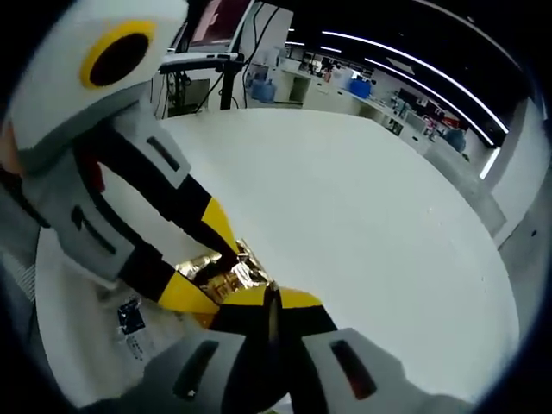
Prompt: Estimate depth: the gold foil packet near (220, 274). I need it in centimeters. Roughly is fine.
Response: Approx. 12 centimeters.

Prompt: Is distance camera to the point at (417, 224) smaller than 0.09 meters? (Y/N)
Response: N.

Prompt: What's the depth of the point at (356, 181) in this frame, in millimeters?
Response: Approx. 258 millimeters.

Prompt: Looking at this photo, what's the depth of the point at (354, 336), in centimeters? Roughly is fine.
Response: Approx. 5 centimeters.

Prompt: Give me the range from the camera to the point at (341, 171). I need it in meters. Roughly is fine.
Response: Approx. 0.27 meters.

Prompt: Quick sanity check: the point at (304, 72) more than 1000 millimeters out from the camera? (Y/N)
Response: Y.

